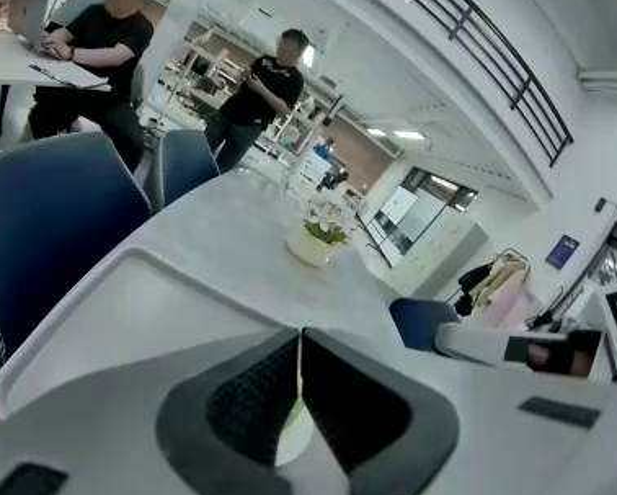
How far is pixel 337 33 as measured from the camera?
265.4 centimetres

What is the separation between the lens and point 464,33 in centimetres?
199.8

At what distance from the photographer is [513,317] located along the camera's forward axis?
252.8 centimetres

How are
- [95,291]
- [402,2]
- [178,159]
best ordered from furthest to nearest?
[402,2]
[178,159]
[95,291]

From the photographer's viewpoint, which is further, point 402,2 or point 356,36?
point 356,36

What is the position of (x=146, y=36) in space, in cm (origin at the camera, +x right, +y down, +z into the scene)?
(-85.2, -107.2, 84.8)

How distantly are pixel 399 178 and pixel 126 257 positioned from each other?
5.76 meters

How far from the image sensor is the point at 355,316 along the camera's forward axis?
0.62 meters

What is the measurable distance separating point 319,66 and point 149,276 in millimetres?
4835

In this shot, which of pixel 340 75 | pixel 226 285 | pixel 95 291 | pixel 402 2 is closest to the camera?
pixel 95 291

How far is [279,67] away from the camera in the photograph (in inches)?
56.70

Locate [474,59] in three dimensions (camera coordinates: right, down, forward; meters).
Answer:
(2.074, -2.213, 2.160)

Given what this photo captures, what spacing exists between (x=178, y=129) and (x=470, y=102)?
3129 mm

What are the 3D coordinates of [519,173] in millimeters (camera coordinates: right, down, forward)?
(2980, -930, 2755)

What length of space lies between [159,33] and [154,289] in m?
2.99

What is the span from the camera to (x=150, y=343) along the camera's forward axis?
24.6cm

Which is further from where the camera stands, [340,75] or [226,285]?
[340,75]

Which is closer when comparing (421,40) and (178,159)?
(178,159)

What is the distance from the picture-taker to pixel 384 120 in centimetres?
446.1

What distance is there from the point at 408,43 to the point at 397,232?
152.04 inches

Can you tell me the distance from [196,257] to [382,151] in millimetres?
5518

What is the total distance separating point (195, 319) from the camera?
31.3cm

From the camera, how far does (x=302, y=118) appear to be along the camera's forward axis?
244.4cm
